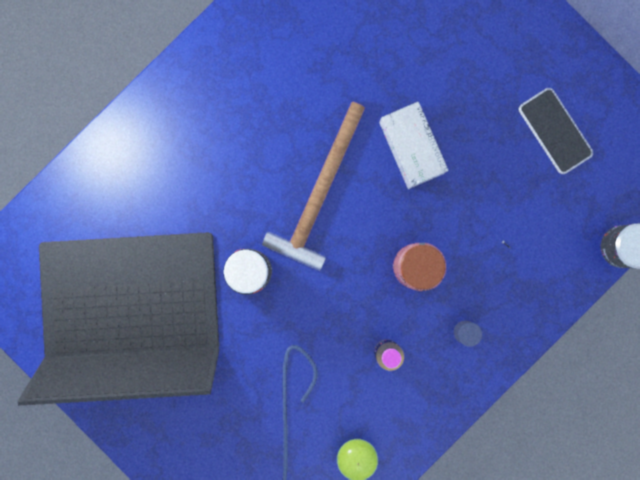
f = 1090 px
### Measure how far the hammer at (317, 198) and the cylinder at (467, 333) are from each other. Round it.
Close to 35 cm.

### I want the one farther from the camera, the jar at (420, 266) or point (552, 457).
Point (552, 457) is the more distant one.

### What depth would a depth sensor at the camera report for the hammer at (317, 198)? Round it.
Roughly 189 cm.

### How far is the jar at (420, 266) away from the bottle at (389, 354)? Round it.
Roughly 15 cm.

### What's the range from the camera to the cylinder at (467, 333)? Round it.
Roughly 184 cm from the viewpoint.

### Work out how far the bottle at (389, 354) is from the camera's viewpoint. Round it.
It's 178 cm away.

